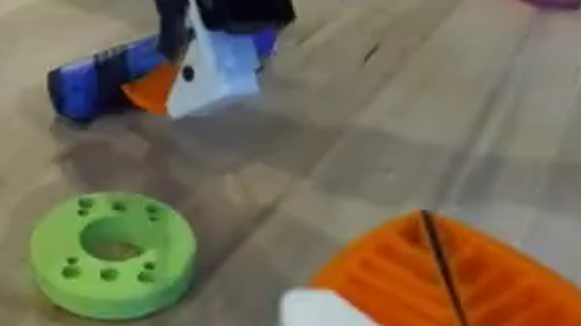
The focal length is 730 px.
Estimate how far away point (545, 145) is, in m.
0.583
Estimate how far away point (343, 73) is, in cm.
63.9
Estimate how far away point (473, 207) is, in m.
0.502
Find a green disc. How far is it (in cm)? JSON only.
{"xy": [113, 243], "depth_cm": 41.8}
